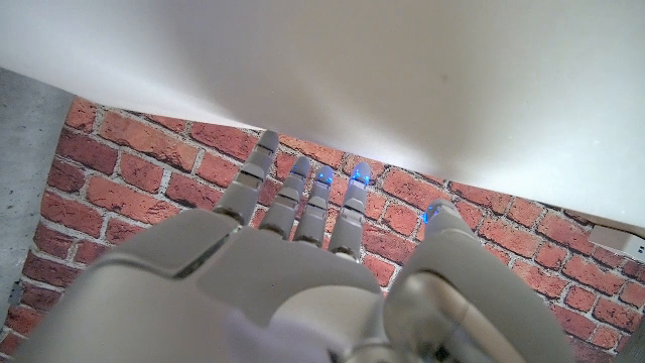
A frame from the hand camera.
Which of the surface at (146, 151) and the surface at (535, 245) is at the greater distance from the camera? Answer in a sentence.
For the surface at (146, 151) versus the surface at (535, 245), the deeper object is the surface at (535, 245).
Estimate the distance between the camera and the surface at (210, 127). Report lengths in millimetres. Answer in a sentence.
Seen from the camera, the surface at (210, 127) lies at a depth of 489 millimeters.
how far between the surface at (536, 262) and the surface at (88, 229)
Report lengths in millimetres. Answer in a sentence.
Measured in 3D, the distance from the surface at (536, 262) to the surface at (88, 229) is 1105 millimeters.
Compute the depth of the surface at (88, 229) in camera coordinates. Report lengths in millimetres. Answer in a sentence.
The distance from the camera to the surface at (88, 229) comes out to 494 millimeters.
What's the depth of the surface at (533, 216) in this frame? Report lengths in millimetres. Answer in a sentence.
By my estimate, the surface at (533, 216) is 585 millimeters from the camera.
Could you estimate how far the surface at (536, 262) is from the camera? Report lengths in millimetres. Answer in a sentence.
The estimated depth of the surface at (536, 262) from the camera is 607 millimeters.
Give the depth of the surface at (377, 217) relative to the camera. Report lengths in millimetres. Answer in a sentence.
The camera sees the surface at (377, 217) at a depth of 543 millimeters.
